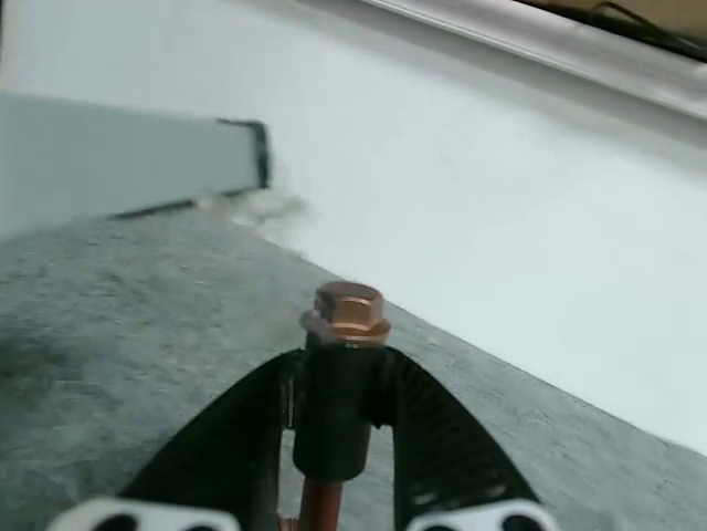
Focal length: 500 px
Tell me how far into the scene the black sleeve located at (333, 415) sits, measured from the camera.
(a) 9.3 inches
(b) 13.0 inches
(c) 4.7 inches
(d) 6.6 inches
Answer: c
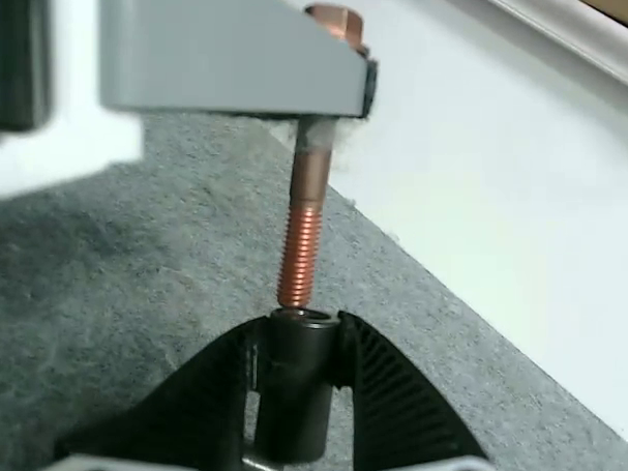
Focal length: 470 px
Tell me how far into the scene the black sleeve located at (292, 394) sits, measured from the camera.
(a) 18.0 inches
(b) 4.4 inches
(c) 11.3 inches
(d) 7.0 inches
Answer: b
